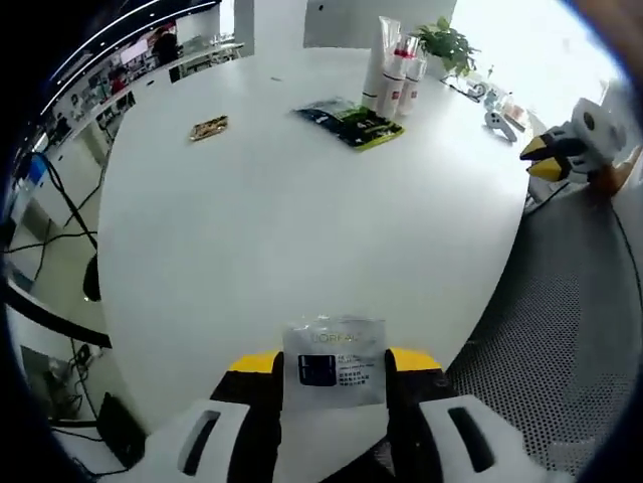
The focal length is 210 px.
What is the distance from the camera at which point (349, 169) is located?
8.86 inches

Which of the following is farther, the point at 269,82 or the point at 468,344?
the point at 269,82

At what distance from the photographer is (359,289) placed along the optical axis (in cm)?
16.7

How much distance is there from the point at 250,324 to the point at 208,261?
0.218 ft

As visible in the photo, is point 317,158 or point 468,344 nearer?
point 468,344

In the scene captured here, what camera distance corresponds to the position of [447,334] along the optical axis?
156 millimetres

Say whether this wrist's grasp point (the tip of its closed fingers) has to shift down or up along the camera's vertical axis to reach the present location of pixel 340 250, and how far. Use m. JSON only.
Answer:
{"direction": "up", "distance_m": 0.054}

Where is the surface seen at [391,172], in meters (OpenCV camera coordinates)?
(0.072, -0.098, 0.233)

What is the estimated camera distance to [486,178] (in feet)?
0.888

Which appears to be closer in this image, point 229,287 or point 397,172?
point 229,287

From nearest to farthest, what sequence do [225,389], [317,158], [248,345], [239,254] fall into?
[225,389] → [248,345] → [239,254] → [317,158]

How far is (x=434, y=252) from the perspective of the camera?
0.191 meters

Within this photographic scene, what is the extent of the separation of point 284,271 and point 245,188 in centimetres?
10.1

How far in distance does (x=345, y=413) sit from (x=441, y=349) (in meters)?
0.094

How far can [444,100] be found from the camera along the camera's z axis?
0.457m

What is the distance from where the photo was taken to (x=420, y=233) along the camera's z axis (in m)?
0.198

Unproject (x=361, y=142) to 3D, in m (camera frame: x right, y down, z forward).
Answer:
(0.039, -0.147, 0.250)

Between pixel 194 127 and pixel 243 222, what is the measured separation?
0.797ft

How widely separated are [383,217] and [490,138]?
0.498 m

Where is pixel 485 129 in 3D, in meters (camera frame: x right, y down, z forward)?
(0.449, -0.364, 0.412)

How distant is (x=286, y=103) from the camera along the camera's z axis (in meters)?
0.295

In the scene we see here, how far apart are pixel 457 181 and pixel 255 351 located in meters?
0.311

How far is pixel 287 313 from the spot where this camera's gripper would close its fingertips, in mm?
41

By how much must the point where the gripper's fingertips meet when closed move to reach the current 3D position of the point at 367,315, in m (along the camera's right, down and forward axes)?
(0.030, -0.004, 0.034)

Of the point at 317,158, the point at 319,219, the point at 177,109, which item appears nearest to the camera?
the point at 319,219

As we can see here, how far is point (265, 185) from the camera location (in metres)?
0.202

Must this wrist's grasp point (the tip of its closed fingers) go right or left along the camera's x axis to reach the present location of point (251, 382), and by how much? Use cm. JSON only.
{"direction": "left", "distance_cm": 3.0}
